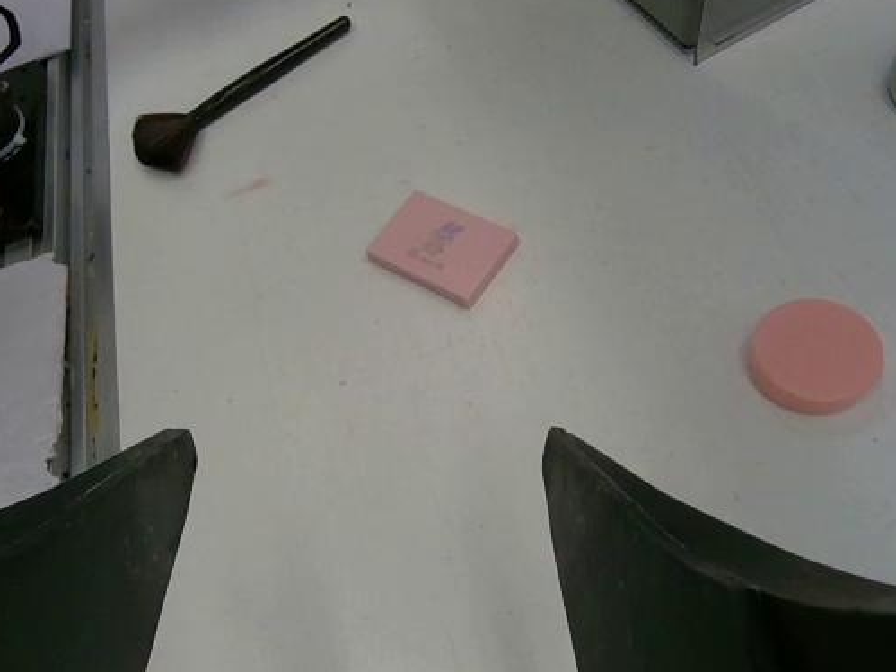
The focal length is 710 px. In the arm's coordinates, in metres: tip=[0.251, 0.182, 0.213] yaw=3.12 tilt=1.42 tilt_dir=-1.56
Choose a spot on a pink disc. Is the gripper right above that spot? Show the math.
Pink disc: pixel (814, 353)
Spot straight below the gripper: (464, 627)
Gap right in the picture ≈ 0.170 m
Gap up in the picture ≈ 0.113 m
Picture right, in the arm's axes = (cos(yaw), sin(yaw)) = (cos(3.12), sin(3.12)) = (-1.000, 0.022)
Picture up, in the arm's axes = (-sin(yaw), cos(yaw)) = (-0.022, -1.000)
Move = gap right × picture right + gap up × picture up = 0.170 × (-1.000, 0.022) + 0.113 × (-0.022, -1.000) = (-0.172, -0.109) m
Goal = tip + move = (0.251, 0.182) + (-0.172, -0.109) = (0.079, 0.073) m
Length of the move = √((-0.172)² + (-0.109)²) = 0.204 m
Lined up (within 0.02 m)? 0.204 ≥ 0.02, so no
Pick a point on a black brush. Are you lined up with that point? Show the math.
Black brush: pixel (164, 137)
Spot straight below the gripper: (464, 627)
Gap right in the picture ≈ -0.199 m
Gap up in the picture ≈ 0.335 m
Picture right, in the arm's axes = (cos(yaw), sin(yaw)) = (cos(3.12), sin(3.12)) = (-1.000, 0.022)
Picture up, in the arm's axes = (-sin(yaw), cos(yaw)) = (-0.022, -1.000)
Move = gap right × picture right + gap up × picture up = -0.199 × (-1.000, 0.022) + 0.335 × (-0.022, -1.000) = (0.192, -0.339) m
Goal = tip + move = (0.251, 0.182) + (0.192, -0.339) = (0.443, -0.157) m
Length of the move = √(0.192² + (-0.339)²) = 0.390 m
Lined up (within 0.02 m)? 0.390 ≥ 0.02, so no
